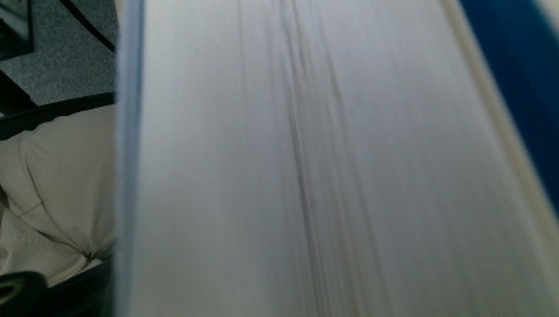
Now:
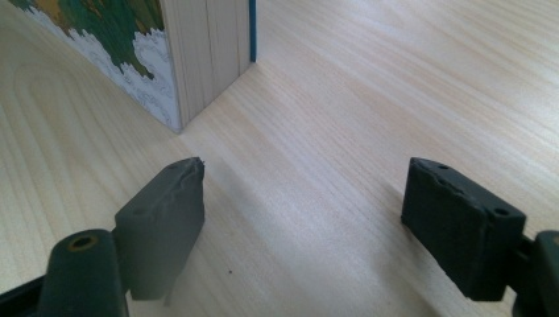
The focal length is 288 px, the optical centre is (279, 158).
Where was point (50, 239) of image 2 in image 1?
[239, 301]
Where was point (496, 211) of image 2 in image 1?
out of view
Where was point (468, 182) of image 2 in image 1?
out of view
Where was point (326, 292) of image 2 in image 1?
out of view
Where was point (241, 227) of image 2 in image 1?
out of view
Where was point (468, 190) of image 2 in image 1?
out of view
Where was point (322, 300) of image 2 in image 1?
out of view
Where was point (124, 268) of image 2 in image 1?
on the gripper
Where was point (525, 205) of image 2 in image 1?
out of view
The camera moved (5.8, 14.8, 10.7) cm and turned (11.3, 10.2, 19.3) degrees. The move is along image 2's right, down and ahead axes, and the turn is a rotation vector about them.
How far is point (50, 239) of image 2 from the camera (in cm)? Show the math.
Match in image 1: (239, 301)
Lens distortion: small
With the camera's turn undone = (239, 301) rotated by (-11.3, -10.2, -19.3) degrees = (246, 401)
Disparity in x = 246 - 50 = 196 px
Pixels from centre = 246 - 279 = -33 px
Depth = (focal length · move right - pixels from centre · move ahead) / disparity = (288 · 5.8 - (-33) · 10.7) / 196 = (1670.4 - (-353.1)) / 196 = 2023.5 / 196 = 10.3 cm
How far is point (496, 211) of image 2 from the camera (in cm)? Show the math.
Match in image 1: out of view, so can't triangulate
Depth ≈ 6.2 cm
